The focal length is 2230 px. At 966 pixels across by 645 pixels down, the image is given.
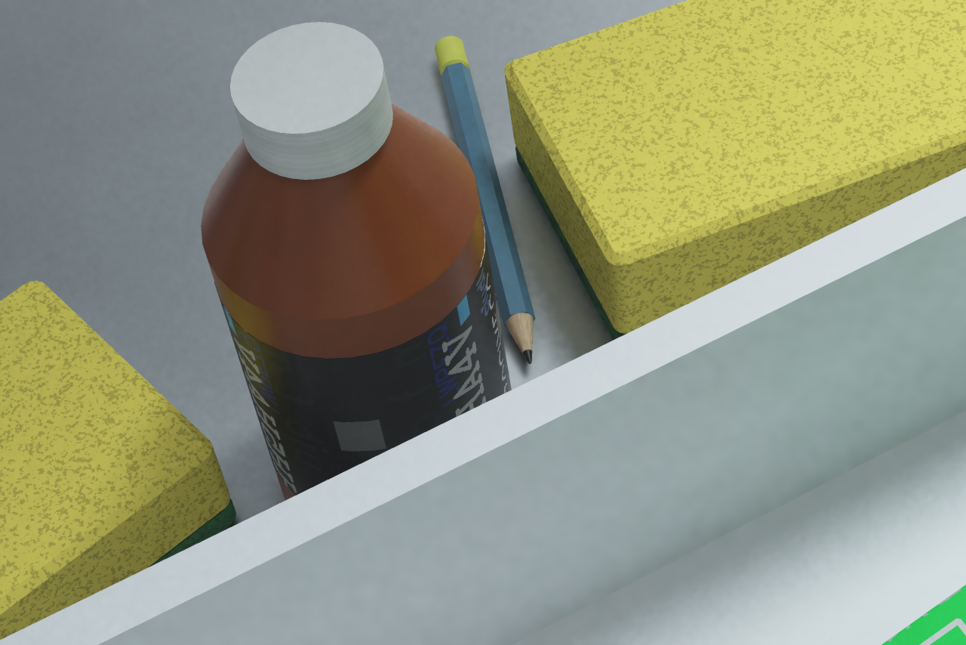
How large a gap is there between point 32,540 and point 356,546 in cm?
9.1

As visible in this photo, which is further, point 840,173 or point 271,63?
point 840,173

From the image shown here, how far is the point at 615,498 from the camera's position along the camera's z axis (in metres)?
0.47

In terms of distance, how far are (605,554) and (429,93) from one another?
169mm

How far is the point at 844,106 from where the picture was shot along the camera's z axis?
53.6 cm

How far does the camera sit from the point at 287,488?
20.16 inches

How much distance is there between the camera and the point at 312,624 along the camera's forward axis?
449 millimetres

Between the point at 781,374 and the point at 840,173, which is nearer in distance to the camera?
the point at 781,374

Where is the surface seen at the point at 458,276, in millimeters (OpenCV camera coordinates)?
(-5, -9, 454)

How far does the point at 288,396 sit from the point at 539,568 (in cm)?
6.5

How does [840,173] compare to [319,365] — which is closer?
[319,365]

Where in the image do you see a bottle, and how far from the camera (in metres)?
(347, 259), 0.440 metres

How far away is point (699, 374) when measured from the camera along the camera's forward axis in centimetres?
45.4

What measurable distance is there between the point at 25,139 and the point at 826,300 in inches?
9.95

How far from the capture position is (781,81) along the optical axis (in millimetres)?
544

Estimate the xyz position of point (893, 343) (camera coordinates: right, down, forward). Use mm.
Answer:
(89, 4, 482)

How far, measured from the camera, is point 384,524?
0.44 metres

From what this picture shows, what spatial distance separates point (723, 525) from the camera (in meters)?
0.50
